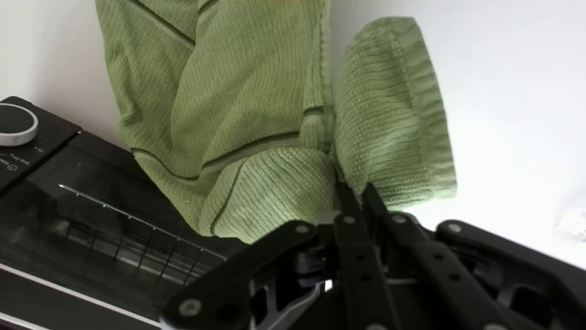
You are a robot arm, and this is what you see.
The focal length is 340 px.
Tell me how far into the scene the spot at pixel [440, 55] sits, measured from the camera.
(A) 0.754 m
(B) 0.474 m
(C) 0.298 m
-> C
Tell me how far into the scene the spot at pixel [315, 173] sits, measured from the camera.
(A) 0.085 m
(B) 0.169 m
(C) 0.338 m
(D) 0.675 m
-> B
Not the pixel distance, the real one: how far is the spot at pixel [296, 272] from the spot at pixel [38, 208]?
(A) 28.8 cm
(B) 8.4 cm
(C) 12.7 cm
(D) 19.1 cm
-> A
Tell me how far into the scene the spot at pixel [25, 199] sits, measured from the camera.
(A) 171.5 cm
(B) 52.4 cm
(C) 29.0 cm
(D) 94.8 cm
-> C
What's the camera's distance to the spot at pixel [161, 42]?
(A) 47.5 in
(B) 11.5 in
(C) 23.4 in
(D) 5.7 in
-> B
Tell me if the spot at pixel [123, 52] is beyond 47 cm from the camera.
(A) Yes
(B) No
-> B
